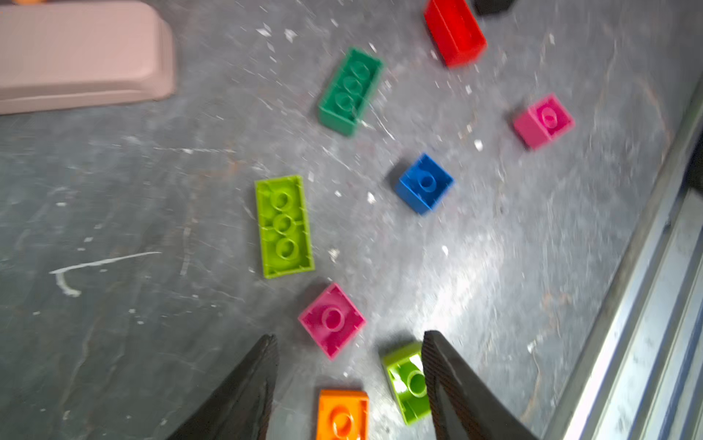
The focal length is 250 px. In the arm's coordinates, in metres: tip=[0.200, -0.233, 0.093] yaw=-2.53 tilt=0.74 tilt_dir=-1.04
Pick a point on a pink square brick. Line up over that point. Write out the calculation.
Pink square brick: pixel (333, 321)
Spot straight below the gripper: (344, 323)
Gap right in the image ~ -0.007 m
Gap up in the image ~ 0.001 m
Image right, in the arm's axes = (cos(yaw), sin(yaw)) = (cos(-2.53), sin(-2.53)) = (-0.819, -0.574)
Image up, in the arm's axes = (-sin(yaw), cos(yaw)) = (0.574, -0.819)
Move = gap right * image right + gap up * image up = -0.007 * (-0.819, -0.574) + 0.001 * (0.574, -0.819) = (0.006, 0.003) m
New position = tip + move = (0.200, -0.233) + (0.006, 0.003) = (0.206, -0.230) m
Distance to move = sqrt(0.006**2 + 0.003**2) = 0.007 m
Lined up to begin with (within 0.02 m)? 0.007 < 0.02, so yes
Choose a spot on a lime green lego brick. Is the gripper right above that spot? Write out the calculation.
Lime green lego brick: pixel (284, 226)
Spot straight below the gripper: (344, 323)
Gap right in the image ~ -0.041 m
Gap up in the image ~ 0.060 m
Image right, in the arm's axes = (cos(yaw), sin(yaw)) = (cos(-2.53), sin(-2.53)) = (-0.819, -0.574)
Image up, in the arm's axes = (-sin(yaw), cos(yaw)) = (0.574, -0.819)
Move = gap right * image right + gap up * image up = -0.041 * (-0.819, -0.574) + 0.060 * (0.574, -0.819) = (0.068, -0.026) m
New position = tip + move = (0.200, -0.233) + (0.068, -0.026) = (0.268, -0.259) m
Distance to move = sqrt(0.068**2 + (-0.026)**2) = 0.073 m
Lined up (within 0.02 m)? 0.073 >= 0.02, so no
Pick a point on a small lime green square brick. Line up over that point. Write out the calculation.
Small lime green square brick: pixel (404, 361)
Spot straight below the gripper: (344, 323)
Gap right in the image ~ 0.038 m
Gap up in the image ~ -0.022 m
Image right, in the arm's axes = (cos(yaw), sin(yaw)) = (cos(-2.53), sin(-2.53)) = (-0.819, -0.574)
Image up, in the arm's axes = (-sin(yaw), cos(yaw)) = (0.574, -0.819)
Move = gap right * image right + gap up * image up = 0.038 * (-0.819, -0.574) + (-0.022) * (0.574, -0.819) = (-0.044, -0.004) m
New position = tip + move = (0.200, -0.233) + (-0.044, -0.004) = (0.156, -0.237) m
Distance to move = sqrt((-0.044)**2 + (-0.004)**2) = 0.044 m
Lined up to begin with (within 0.02 m)? 0.044 >= 0.02, so no
